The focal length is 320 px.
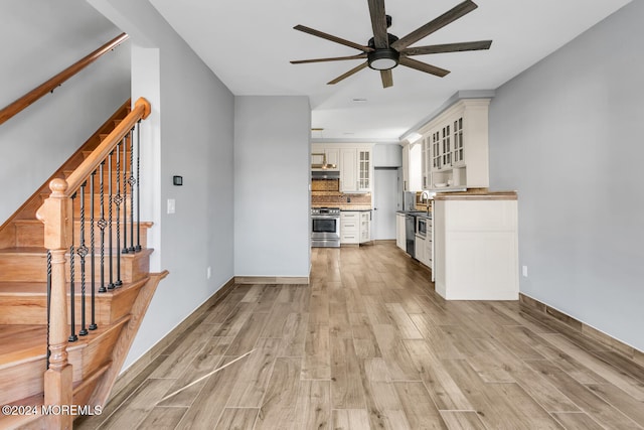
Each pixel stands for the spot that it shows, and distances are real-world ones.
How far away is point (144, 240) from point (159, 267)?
0.23 m

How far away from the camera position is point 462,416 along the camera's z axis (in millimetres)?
1663

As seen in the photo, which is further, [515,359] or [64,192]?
[515,359]

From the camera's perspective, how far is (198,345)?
2.51 metres

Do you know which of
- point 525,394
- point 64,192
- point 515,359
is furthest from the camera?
point 515,359

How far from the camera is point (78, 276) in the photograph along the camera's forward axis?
202 centimetres

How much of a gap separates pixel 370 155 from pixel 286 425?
6.86 meters

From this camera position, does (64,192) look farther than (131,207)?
No

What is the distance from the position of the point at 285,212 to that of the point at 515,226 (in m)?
2.78

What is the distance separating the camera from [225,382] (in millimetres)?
2000

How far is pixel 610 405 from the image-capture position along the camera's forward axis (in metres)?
1.76

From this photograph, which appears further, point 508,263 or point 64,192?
point 508,263

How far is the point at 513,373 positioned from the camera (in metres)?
2.09

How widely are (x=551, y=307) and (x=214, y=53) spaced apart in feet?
13.4

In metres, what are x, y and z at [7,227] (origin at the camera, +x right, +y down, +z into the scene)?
(-2.19, 0.08, 2.23)

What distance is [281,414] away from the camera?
1692mm

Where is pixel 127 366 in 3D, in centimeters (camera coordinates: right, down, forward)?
(-121, 94, 199)

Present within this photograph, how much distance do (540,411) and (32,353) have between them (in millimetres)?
2571

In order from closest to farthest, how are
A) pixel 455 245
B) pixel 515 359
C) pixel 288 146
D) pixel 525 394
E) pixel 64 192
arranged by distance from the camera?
pixel 64 192
pixel 525 394
pixel 515 359
pixel 455 245
pixel 288 146

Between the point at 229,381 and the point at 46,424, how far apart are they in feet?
2.88

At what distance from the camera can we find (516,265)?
365cm

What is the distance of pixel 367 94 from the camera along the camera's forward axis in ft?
14.3

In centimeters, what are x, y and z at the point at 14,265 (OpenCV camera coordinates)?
(-196, 32, 204)
